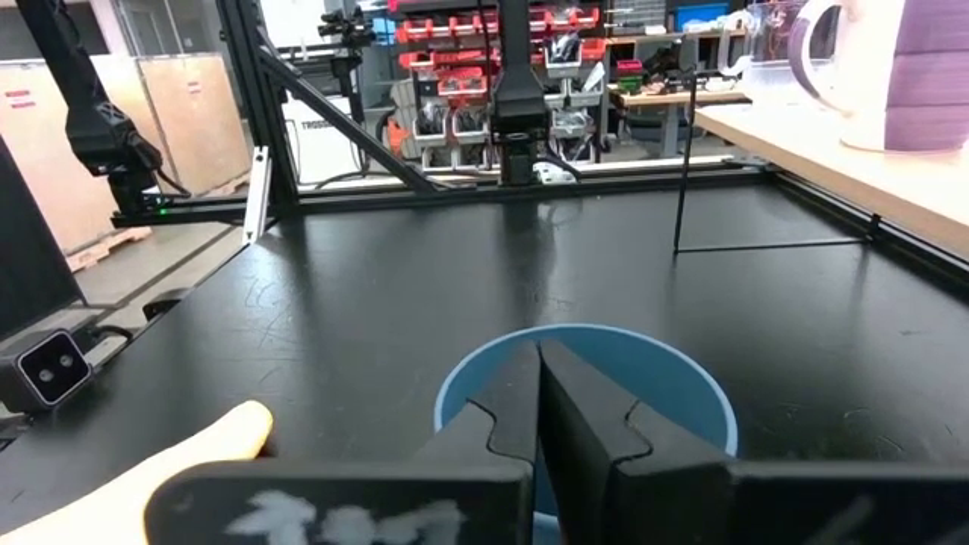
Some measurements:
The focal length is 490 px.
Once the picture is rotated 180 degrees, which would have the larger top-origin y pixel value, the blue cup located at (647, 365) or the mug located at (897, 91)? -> the mug
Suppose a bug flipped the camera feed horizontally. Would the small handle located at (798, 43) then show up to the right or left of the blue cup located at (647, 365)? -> left
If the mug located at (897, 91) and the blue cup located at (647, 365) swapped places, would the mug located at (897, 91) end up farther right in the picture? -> no
